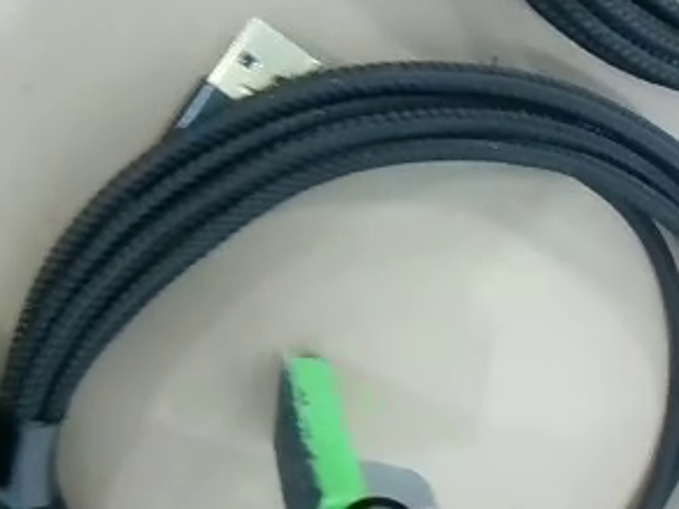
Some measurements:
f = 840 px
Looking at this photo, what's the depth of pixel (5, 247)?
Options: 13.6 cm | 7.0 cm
13.6 cm
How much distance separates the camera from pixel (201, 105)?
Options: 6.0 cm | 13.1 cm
13.1 cm
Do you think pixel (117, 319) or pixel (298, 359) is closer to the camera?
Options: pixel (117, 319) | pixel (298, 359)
pixel (117, 319)
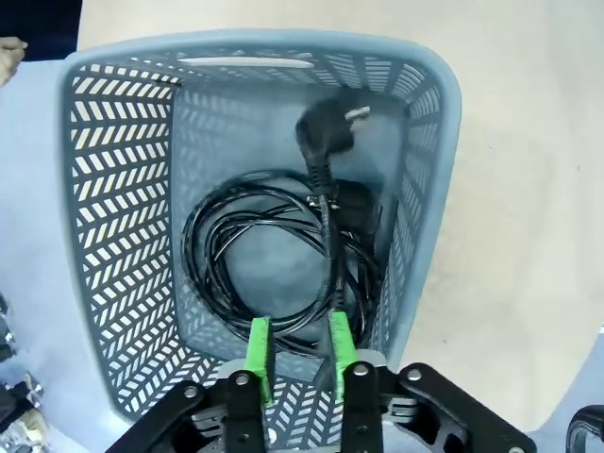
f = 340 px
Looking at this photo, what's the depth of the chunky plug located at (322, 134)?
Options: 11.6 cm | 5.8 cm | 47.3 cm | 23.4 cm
23.4 cm
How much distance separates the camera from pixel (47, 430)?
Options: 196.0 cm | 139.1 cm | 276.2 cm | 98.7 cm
276.2 cm
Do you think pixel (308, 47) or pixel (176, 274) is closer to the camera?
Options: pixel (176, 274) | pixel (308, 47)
pixel (308, 47)
